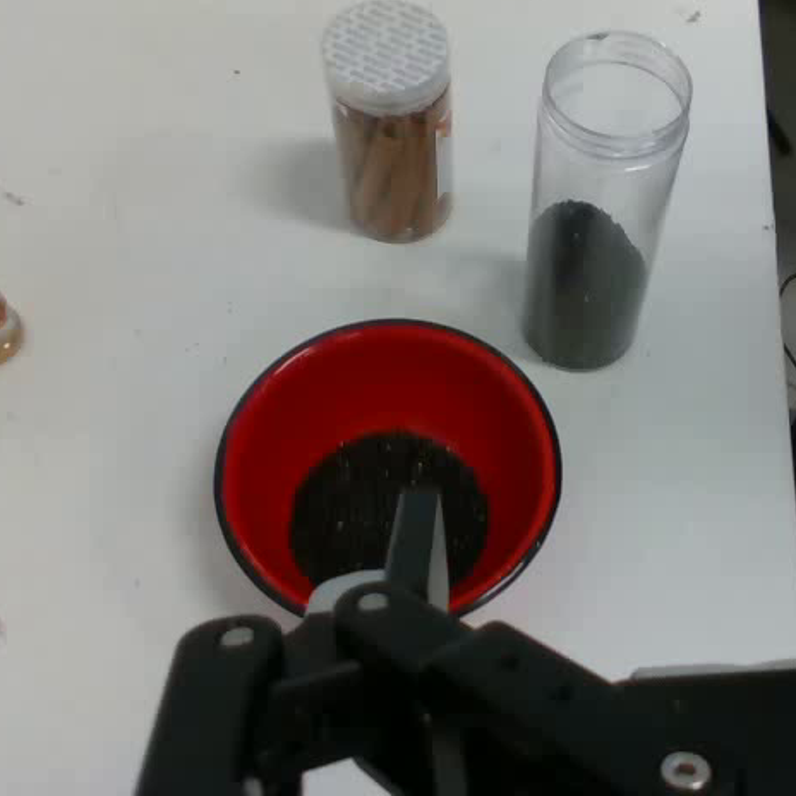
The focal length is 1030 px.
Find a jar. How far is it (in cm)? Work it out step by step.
Location: (616, 88)
Endpoints: (532, 194), (667, 205)
Size in pixels = sqrt((667 - 532)**2 + (205 - 194)**2) = 135 px
Actual size ~ 6.1 cm
Distance = focal length * actual size / size in pixels = 1030 * 6.1 / 135 = 46.5 cm
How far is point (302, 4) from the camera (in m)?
0.692
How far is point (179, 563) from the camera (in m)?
0.499
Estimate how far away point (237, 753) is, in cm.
10.5
